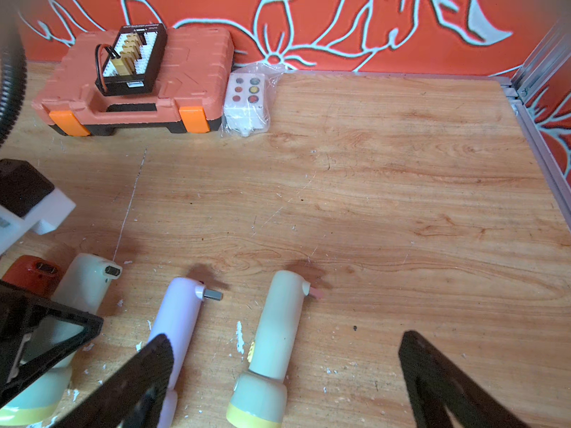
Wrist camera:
- Distance of the surface at (x=433, y=99) from the lens?
- ~40.3 centimetres
- Need the closer of the surface at (x=553, y=322) and the surface at (x=515, y=53) to the camera.
- the surface at (x=553, y=322)
- Which sits in front relative to the camera, the surface at (x=216, y=89) or the surface at (x=550, y=73)?
- the surface at (x=216, y=89)
- Could you check if the surface at (x=477, y=223) is closer to the camera than 20 centimetres?
- no
- need distance the surface at (x=515, y=53) to the surface at (x=433, y=99)
- ~17.9 centimetres
- Straight-line distance, the surface at (x=550, y=73) to the surface at (x=477, y=223)?
- ~34.1 centimetres
- i need the depth for the surface at (x=276, y=46)
- ~44.8 centimetres
